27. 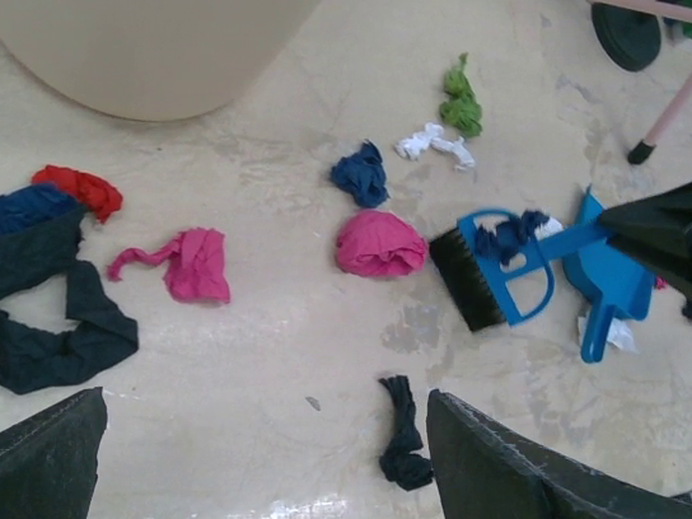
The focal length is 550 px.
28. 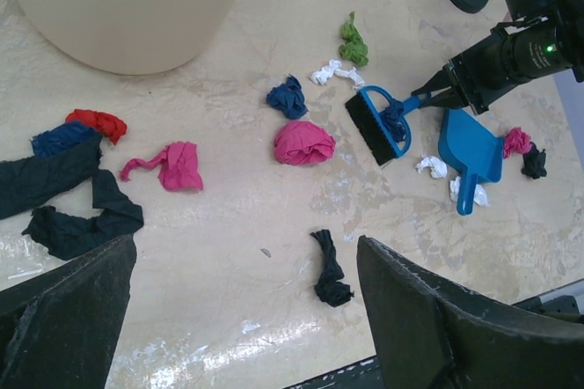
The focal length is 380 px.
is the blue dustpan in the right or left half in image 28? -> Right
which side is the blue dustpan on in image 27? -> Right
